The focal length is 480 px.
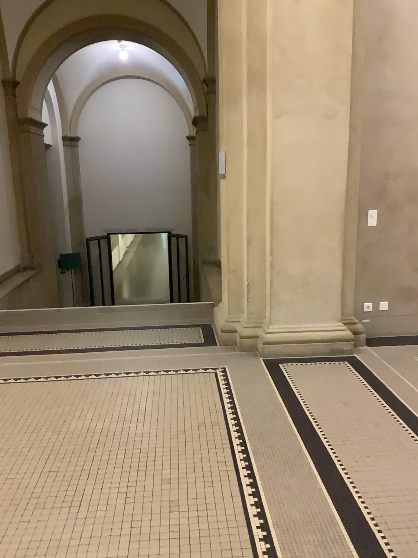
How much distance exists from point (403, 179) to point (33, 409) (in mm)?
3695

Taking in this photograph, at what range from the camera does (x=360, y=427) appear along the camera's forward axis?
304 cm

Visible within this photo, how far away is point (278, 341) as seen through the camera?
4302 millimetres

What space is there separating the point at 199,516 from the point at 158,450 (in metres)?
0.62

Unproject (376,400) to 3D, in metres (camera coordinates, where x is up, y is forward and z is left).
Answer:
(-0.85, 3.41, -1.18)

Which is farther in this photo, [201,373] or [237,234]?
[237,234]

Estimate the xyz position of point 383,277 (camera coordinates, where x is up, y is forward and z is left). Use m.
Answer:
(0.01, 4.70, -1.69)

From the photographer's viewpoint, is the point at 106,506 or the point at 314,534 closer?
the point at 314,534

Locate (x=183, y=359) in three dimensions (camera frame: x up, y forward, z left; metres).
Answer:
(-0.71, 4.28, 0.23)

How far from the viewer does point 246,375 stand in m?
3.93

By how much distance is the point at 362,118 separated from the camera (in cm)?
433

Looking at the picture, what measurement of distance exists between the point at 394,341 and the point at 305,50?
2.77 metres

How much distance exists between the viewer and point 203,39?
15.2ft

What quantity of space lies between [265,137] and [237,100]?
1.37 ft

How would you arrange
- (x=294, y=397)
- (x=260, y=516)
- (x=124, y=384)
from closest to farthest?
1. (x=260, y=516)
2. (x=294, y=397)
3. (x=124, y=384)

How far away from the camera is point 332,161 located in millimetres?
4052

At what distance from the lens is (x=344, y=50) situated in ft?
12.8

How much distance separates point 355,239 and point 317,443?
7.05 ft

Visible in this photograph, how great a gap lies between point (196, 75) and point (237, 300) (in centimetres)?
230

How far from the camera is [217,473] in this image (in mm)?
2627

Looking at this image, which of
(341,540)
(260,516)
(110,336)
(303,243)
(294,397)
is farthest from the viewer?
(110,336)

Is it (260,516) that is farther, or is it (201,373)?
(201,373)

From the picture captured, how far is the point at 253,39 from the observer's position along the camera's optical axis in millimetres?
3924
